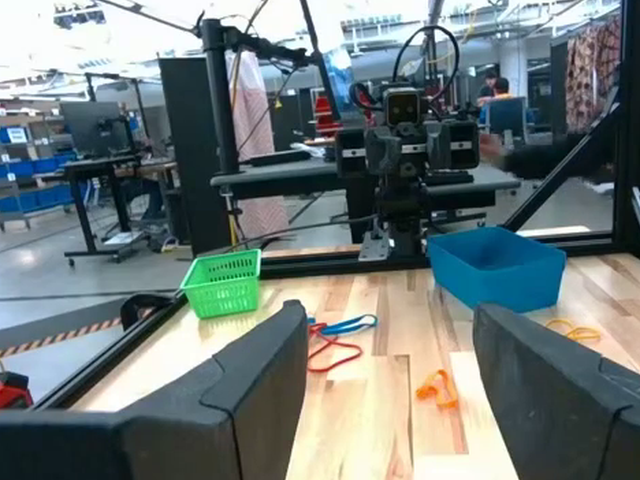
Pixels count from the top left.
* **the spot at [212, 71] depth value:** 116.5 cm
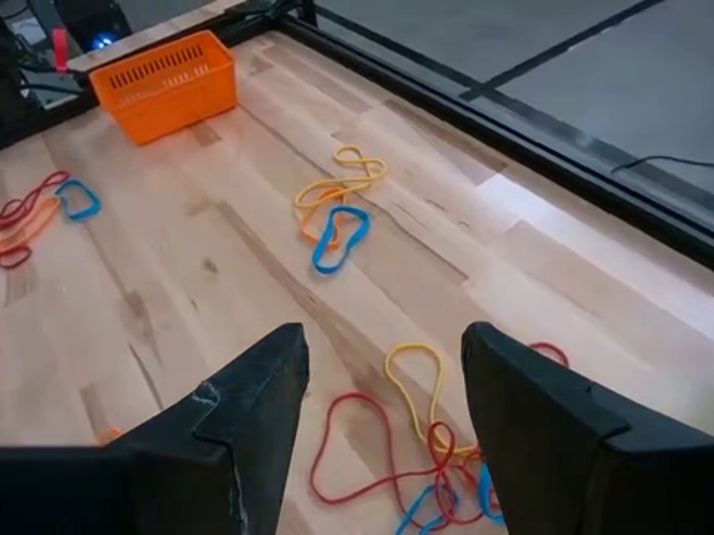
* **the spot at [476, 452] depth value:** 27.9 cm
